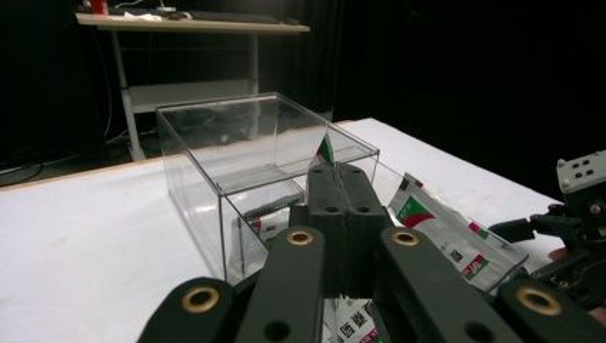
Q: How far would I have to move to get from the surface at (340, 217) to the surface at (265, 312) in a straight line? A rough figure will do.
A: 0.04 m
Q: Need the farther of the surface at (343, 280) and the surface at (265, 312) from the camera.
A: The surface at (343, 280)
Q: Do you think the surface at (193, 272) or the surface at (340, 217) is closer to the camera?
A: The surface at (340, 217)
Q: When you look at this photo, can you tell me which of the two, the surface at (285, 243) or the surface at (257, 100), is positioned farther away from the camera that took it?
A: The surface at (257, 100)
